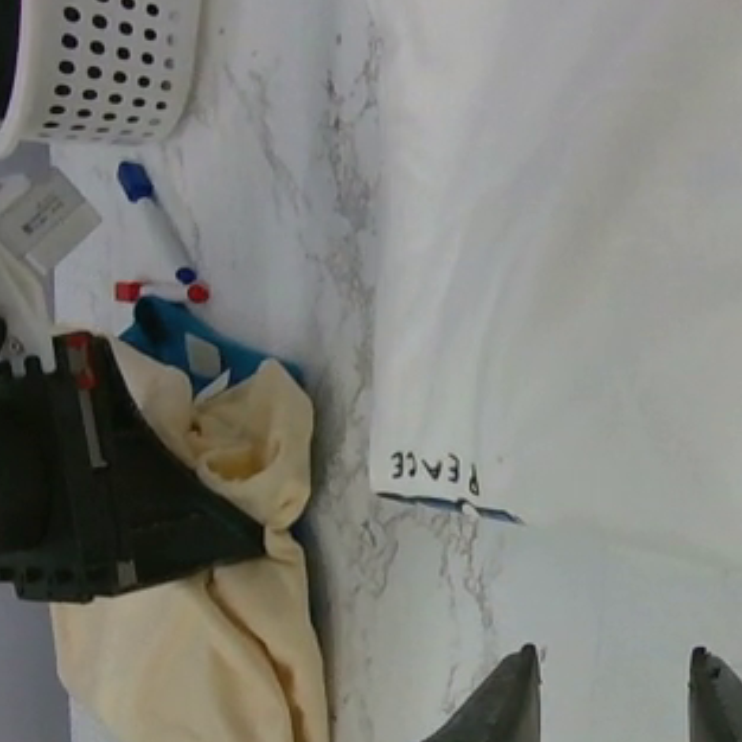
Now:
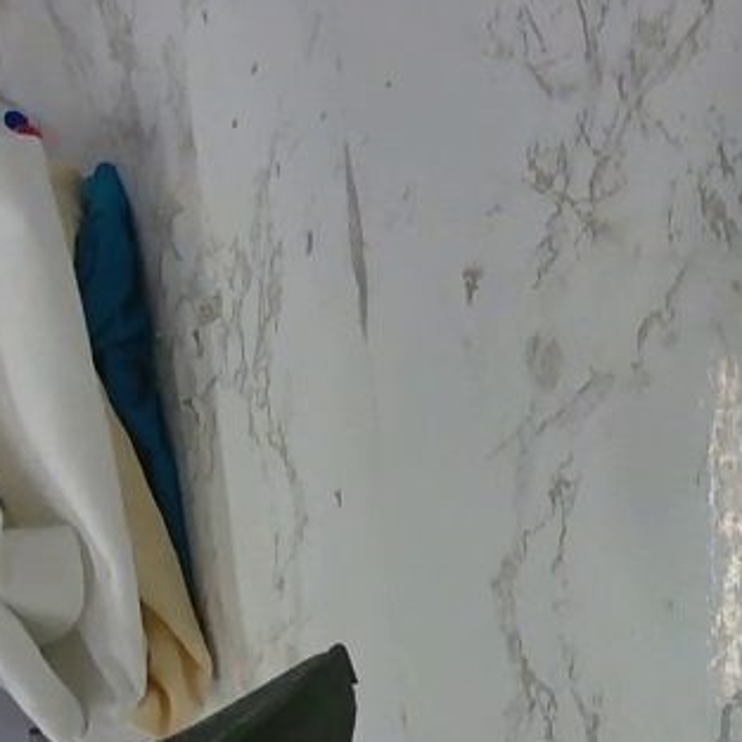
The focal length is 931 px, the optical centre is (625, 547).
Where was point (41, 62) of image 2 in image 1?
[238, 183]
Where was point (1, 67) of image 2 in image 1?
[180, 169]
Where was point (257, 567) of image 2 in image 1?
[421, 687]
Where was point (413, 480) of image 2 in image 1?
[638, 662]
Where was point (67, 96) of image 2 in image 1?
[265, 221]
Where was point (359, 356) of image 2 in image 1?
[594, 546]
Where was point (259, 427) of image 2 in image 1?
[454, 570]
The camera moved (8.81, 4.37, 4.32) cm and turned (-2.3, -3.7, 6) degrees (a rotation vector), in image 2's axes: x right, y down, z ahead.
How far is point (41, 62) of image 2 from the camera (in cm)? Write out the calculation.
In image 1: (238, 183)
Lens distortion: too large to triangulate
Estimated depth ≈ 42.9 cm
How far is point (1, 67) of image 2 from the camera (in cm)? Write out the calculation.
In image 1: (180, 169)
Lens distortion: too large to triangulate
Estimated depth ≈ 47.6 cm
